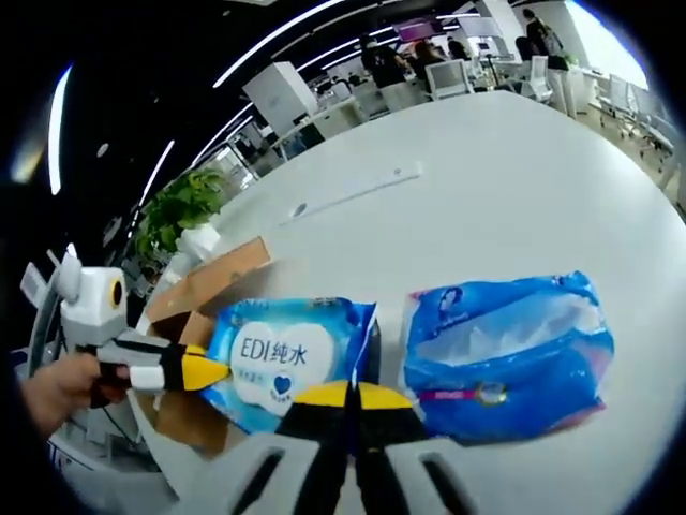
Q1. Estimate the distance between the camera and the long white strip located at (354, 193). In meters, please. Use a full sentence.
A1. The z-distance from the camera to the long white strip located at (354, 193) is 0.379 m.

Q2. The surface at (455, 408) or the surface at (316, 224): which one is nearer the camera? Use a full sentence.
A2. Of the surface at (455, 408) and the surface at (316, 224), the lower depth value goes to the surface at (455, 408).

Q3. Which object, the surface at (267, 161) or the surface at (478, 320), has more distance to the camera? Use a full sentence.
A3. In terms of distance to the camera, between the surface at (267, 161) and the surface at (478, 320) the larger belongs to the surface at (267, 161).

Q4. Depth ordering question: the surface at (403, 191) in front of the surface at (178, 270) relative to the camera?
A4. Yes

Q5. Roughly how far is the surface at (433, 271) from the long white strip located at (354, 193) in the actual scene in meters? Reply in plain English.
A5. Straight-line distance, the surface at (433, 271) to the long white strip located at (354, 193): 0.238 m.

